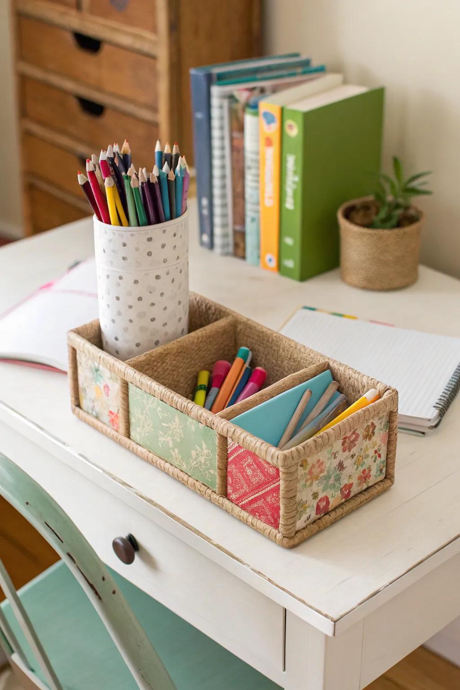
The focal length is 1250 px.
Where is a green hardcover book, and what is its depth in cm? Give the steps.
Location: (325, 172)
Opposite edges: (294, 278), (350, 85)
Size in pixels = √((350 - 294)² + (278 - 85)²) = 201 px
Physical size ≈ 25.3 cm
Depth = focal length × physical size / size in pixels = 1250 × 25.3 / 201 = 157.3 cm
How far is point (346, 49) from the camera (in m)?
1.730
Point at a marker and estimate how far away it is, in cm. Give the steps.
Location: (354, 408)
Opposite edges: (318, 432), (378, 391)
Size in pixels = √((378 - 318)² + (432 - 391)²) = 73 px
Physical size ≈ 6.7 cm
Depth = focal length × physical size / size in pixels = 1250 × 6.7 / 73 = 114.7 cm
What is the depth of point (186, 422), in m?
1.170
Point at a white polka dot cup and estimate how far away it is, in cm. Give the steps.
Location: (141, 284)
Opposite edges: (134, 356), (147, 226)
Size in pixels = √((147 - 134)² + (356 - 226)²) = 131 px
Physical size ≈ 13.3 cm
Depth = focal length × physical size / size in pixels = 1250 × 13.3 / 131 = 126.9 cm
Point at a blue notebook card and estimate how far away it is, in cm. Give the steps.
Location: (283, 410)
Opposite edges: (247, 431), (331, 379)
Size in pixels = √((331 - 247)² + (431 - 379)²) = 99 px
Physical size ≈ 9.2 cm
Depth = focal length × physical size / size in pixels = 1250 × 9.2 / 99 = 116.2 cm
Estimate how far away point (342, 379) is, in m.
1.213
